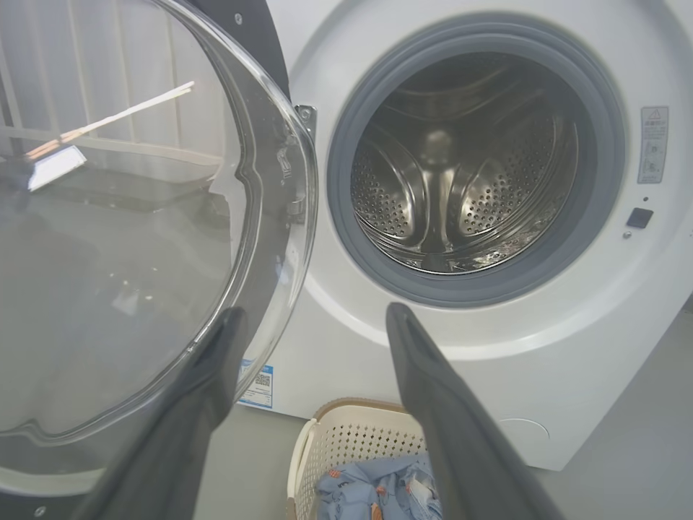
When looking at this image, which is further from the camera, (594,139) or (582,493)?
(582,493)

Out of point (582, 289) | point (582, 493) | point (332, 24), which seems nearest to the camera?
point (332, 24)

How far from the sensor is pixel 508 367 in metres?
0.510

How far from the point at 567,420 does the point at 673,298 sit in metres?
0.229

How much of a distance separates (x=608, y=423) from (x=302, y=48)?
0.881 meters

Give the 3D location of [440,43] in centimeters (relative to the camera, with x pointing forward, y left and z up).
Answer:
(35.4, -9.4, 21.5)

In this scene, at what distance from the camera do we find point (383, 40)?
1.177ft

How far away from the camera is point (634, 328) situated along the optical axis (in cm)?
45.8

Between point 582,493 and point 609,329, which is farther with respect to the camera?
point 582,493

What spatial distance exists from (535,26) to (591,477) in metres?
0.707

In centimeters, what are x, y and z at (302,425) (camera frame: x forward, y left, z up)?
(63.1, 7.8, -29.3)

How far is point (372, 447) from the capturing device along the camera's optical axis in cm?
55.6

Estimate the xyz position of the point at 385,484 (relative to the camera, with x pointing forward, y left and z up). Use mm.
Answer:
(482, -52, -301)

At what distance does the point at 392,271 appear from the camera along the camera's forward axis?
0.490 metres

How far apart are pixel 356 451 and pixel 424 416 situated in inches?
21.31

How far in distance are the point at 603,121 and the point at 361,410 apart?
467 millimetres

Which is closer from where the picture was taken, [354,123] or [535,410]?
[354,123]

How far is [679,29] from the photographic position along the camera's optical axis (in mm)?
317

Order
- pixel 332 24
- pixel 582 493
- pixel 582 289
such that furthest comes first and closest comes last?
pixel 582 493 → pixel 582 289 → pixel 332 24

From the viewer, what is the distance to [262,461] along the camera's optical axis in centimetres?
56.8

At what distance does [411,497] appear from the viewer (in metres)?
0.446

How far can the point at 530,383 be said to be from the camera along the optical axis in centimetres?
51.8

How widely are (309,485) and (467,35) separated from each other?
560mm
